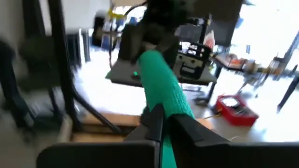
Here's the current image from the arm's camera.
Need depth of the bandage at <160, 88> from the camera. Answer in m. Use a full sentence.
The image puts the bandage at <160, 88> at a depth of 0.11 metres.
